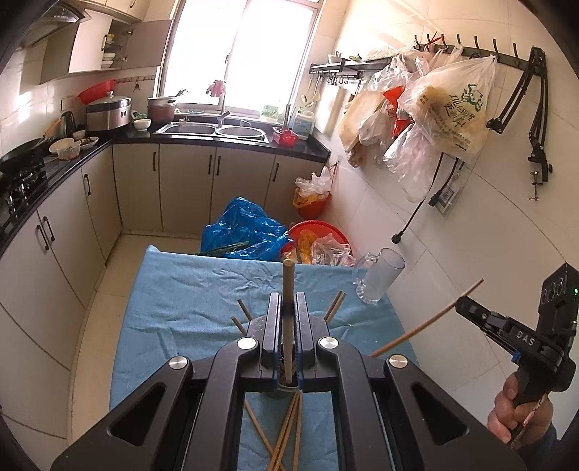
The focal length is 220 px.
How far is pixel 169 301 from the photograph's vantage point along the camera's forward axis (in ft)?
1.41

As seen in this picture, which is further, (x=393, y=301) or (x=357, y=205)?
(x=357, y=205)

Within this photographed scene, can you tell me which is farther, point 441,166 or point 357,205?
point 357,205

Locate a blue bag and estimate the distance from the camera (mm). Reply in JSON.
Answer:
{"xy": [245, 228], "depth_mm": 898}

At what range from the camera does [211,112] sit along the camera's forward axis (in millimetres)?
1546

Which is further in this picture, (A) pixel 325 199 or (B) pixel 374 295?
(A) pixel 325 199

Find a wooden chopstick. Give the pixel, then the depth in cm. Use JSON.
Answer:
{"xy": [288, 278], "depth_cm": 12.5}

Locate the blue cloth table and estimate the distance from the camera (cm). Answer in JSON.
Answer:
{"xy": [181, 289], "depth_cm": 46.7}

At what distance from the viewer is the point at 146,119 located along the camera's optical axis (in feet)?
3.67

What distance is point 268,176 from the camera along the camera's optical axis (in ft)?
4.56

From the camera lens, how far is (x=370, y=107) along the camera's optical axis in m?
0.81

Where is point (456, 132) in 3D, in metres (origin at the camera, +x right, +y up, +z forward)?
(0.414, 0.268, 0.382)

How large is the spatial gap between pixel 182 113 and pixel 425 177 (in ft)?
5.64

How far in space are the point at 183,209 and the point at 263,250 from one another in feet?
3.10

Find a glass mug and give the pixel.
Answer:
(377, 278)

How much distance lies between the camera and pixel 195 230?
1.54 meters

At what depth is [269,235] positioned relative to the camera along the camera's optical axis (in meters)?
0.79

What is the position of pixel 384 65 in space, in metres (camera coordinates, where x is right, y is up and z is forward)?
(0.410, 0.750, 0.659)

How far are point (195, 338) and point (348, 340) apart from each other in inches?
13.59

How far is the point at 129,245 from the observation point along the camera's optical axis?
4.427 ft

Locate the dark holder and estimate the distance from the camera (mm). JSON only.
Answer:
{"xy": [288, 387], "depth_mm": 282}

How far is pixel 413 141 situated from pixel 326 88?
110.3 centimetres
